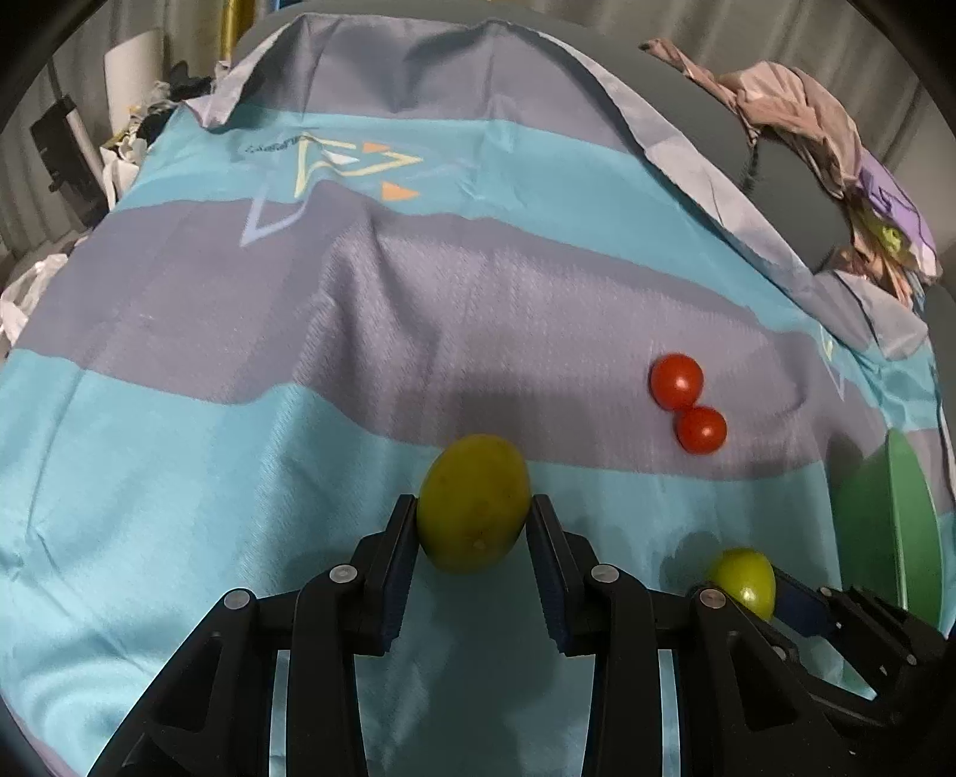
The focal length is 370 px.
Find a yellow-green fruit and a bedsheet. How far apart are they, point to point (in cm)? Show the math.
Yellow-green fruit: at (476, 489), depth ≈ 10.3 cm
Bedsheet: at (406, 235), depth ≈ 17.4 cm
Difference across the image ≈ 11.8 cm
Depth difference = 17.4 - 10.3 = 7.1 cm
Distance = sqrt(difference across the image^2 + depth difference^2) = sqrt(11.8^2 + 7.1^2) = 13.8 cm
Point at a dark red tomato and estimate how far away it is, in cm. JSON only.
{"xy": [675, 373], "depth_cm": 17.3}
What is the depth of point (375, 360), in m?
0.152
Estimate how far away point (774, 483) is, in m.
0.165
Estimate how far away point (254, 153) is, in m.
0.246
